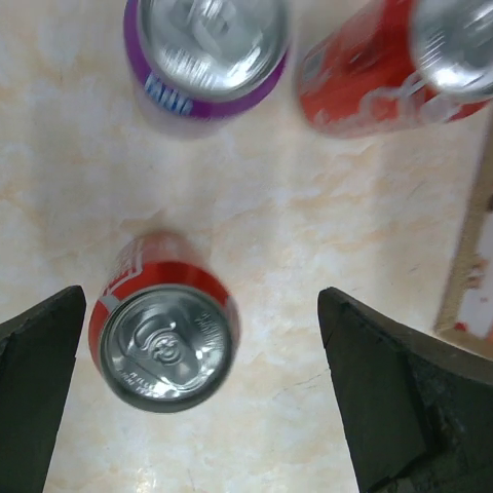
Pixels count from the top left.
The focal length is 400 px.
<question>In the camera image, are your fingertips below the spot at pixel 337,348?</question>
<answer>no</answer>
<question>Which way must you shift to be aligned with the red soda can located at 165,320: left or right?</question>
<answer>left</answer>
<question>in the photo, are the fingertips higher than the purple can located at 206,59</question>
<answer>no</answer>
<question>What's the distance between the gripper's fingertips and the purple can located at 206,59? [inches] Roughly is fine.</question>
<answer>around 3 inches</answer>
